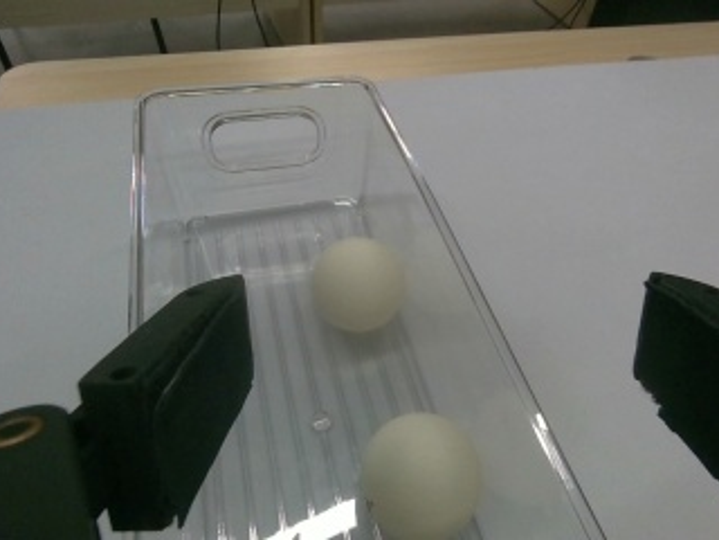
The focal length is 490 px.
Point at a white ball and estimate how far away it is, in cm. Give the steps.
Position in the image: (358, 271)
Edge pixels: (358, 239), (358, 331)
Span in pixels = 331 - 239 = 92 px
Real span ≈ 3.9 cm
Depth = focal length · real span / span in pixels = 490 · 3.9 / 92 = 20.8 cm
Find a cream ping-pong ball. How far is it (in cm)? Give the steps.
Position in the image: (421, 478)
Edge pixels: (360, 477), (479, 477)
Span in pixels = 479 - 360 = 119 px
Real span ≈ 3.7 cm
Depth = focal length · real span / span in pixels = 490 · 3.7 / 119 = 15.2 cm
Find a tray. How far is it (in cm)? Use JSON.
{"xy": [277, 172], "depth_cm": 25.3}
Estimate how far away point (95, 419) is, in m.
0.061
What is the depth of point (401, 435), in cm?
15.3
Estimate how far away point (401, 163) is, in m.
0.199
